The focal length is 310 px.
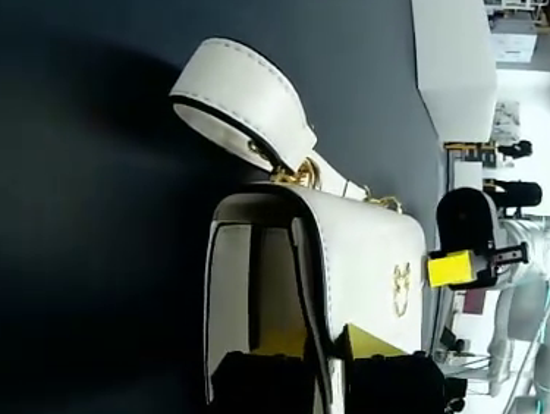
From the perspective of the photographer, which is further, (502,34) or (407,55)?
(502,34)

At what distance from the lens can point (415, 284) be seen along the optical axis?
205 millimetres

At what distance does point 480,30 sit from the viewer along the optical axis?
0.401 m

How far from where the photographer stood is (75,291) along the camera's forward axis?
0.077 m

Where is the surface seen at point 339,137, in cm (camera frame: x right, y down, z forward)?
(4.6, -5.1, 21.9)

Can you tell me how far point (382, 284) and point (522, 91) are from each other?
19.298 feet

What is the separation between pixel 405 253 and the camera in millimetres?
186

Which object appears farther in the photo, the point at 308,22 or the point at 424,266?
the point at 424,266

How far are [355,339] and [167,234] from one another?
7.4 cm

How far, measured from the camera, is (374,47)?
28.5 centimetres

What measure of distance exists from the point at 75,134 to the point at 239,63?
0.053 m

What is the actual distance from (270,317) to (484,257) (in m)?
0.261

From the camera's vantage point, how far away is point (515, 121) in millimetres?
4014

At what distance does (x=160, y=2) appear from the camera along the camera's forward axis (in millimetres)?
92

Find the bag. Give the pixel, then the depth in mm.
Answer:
(358, 257), 122 mm

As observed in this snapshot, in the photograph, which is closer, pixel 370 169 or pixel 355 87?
pixel 355 87

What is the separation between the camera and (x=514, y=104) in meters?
4.019

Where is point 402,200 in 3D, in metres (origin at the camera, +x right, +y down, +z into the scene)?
(0.167, -0.010, 0.385)
